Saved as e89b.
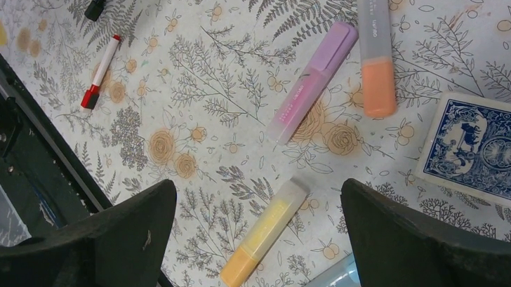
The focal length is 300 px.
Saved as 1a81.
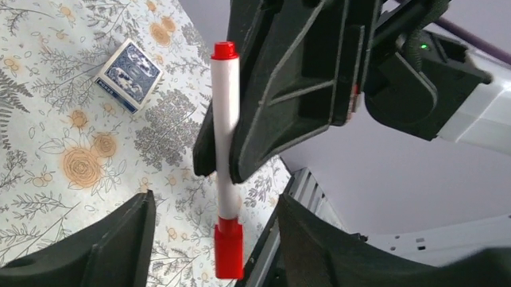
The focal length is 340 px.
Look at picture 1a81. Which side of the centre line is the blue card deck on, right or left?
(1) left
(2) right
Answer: 1
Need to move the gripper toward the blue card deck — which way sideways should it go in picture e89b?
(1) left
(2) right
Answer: 2
